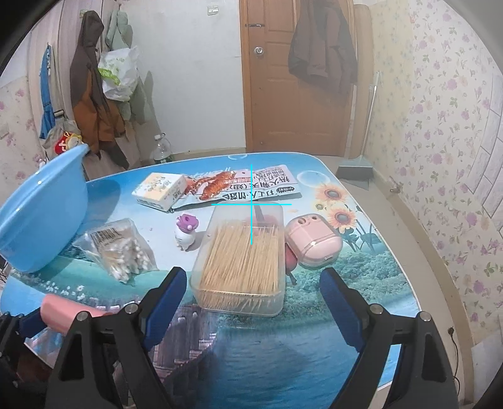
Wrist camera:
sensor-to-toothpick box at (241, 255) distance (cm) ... 14.3
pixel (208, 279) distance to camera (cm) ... 12.3
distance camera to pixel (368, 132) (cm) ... 124.0
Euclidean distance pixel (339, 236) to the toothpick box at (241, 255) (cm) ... 8.0
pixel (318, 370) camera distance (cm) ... 8.7
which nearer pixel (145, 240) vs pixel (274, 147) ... pixel (145, 240)
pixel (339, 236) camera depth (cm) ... 14.5
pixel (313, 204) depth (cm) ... 21.9
